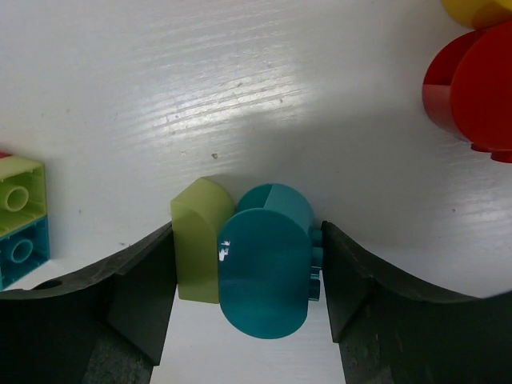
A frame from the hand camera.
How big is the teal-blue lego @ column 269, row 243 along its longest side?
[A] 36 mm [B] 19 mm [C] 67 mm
[C] 67 mm
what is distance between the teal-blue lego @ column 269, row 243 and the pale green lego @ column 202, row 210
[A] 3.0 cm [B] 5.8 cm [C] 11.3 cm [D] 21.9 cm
[A] 3.0 cm
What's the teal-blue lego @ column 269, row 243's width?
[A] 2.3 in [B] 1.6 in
[B] 1.6 in
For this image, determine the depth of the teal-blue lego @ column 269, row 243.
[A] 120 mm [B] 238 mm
[A] 120 mm
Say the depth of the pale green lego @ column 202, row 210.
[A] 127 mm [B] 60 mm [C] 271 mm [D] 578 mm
[A] 127 mm
